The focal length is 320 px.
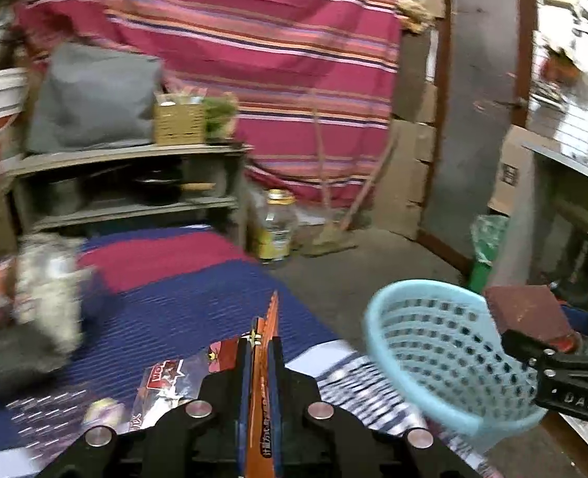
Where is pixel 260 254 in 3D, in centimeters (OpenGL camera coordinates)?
(-14.0, -6.7, -136.4)

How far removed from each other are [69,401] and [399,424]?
0.857 feet

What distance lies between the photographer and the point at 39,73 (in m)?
0.832

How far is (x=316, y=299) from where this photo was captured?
1249 mm

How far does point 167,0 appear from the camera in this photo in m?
0.942

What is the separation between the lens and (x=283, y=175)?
60.63 inches

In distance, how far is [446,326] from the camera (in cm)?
42.4

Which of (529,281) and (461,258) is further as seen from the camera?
(461,258)

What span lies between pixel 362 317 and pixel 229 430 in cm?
117.4

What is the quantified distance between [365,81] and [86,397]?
1754mm

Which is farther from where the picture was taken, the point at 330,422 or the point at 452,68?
the point at 452,68

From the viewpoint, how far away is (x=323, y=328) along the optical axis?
322 millimetres

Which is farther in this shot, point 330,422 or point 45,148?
point 45,148

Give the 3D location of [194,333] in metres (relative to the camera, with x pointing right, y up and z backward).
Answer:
(-0.094, -0.090, -0.287)

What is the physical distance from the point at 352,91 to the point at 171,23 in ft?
3.108

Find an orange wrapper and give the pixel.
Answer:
(263,397)

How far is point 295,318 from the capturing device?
32.4 centimetres

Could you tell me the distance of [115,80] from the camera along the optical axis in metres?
0.779
